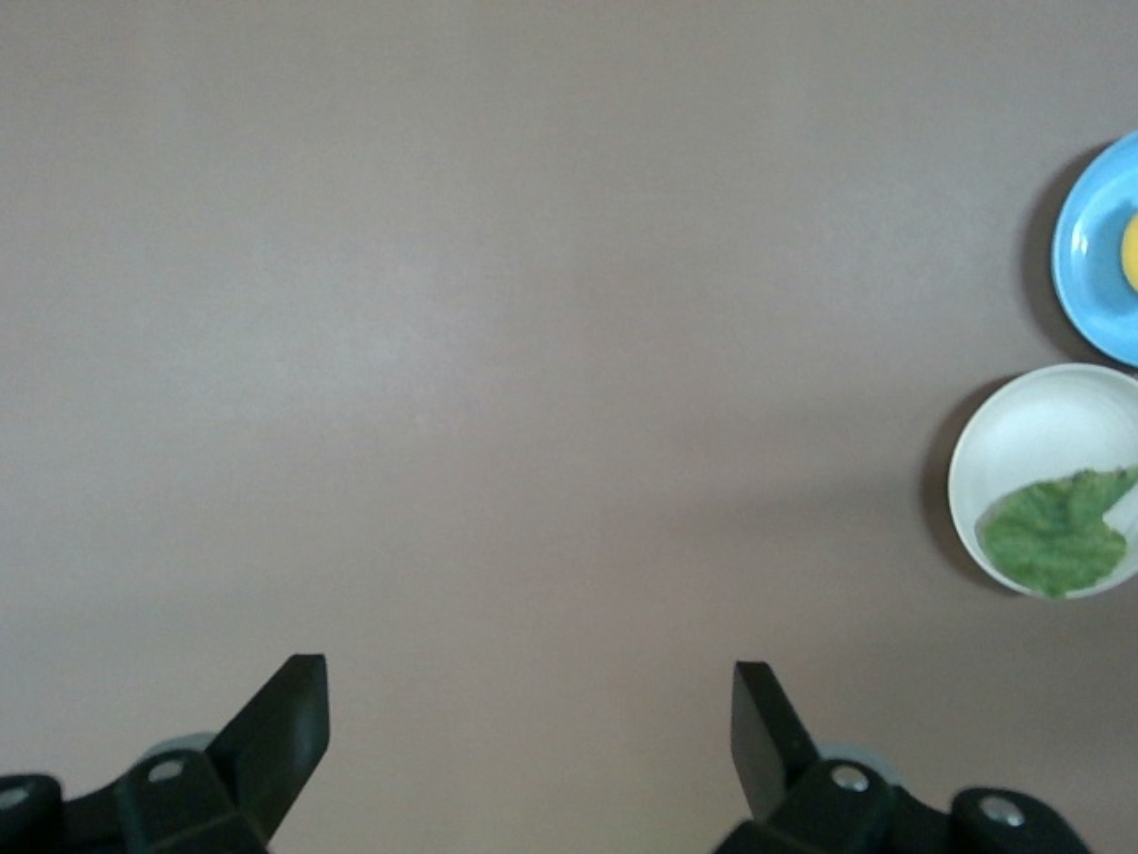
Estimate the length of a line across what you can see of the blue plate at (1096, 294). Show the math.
Actual span ≈ 15.0 cm
Opposite edges: (1095, 159), (1095, 346)
Span in the image = 346 - 159 = 187 px
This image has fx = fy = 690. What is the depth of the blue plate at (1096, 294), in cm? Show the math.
Depth = focal length · actual span / span in the image = 690 · 15.0 / 187 = 55.3 cm
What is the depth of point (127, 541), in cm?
62.0
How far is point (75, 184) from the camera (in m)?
0.59
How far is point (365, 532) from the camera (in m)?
0.62
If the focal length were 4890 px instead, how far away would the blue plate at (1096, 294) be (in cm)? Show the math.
Depth = focal length · actual span / span in the image = 4890 · 15.0 / 187 = 392.2 cm
